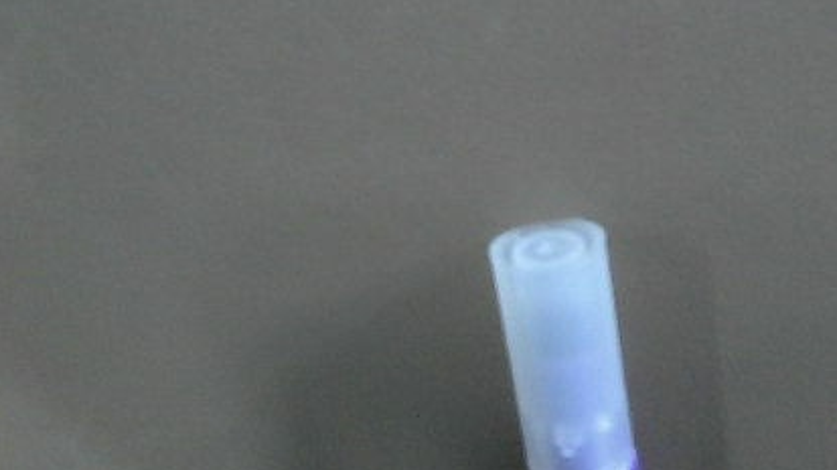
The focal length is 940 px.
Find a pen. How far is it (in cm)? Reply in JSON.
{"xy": [548, 266], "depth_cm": 12.0}
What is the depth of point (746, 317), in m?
0.133
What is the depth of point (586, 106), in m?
0.125
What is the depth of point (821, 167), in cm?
12.6
